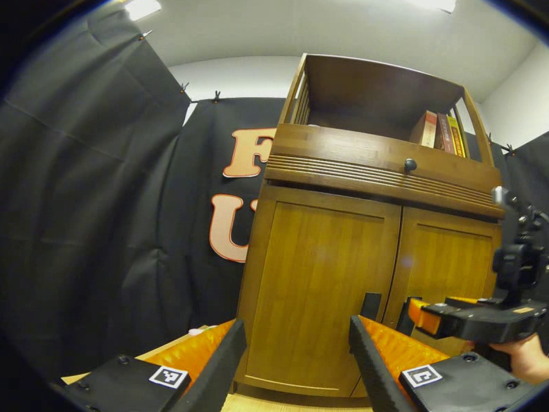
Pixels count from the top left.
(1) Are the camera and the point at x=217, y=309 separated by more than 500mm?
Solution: yes
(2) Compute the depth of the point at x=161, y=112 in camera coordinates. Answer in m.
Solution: 0.964
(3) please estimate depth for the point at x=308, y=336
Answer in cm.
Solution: 35.1
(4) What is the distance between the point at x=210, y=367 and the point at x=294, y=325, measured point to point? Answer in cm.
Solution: 33.8
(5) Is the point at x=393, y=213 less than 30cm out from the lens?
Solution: no
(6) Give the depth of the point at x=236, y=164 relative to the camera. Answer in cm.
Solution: 106.9
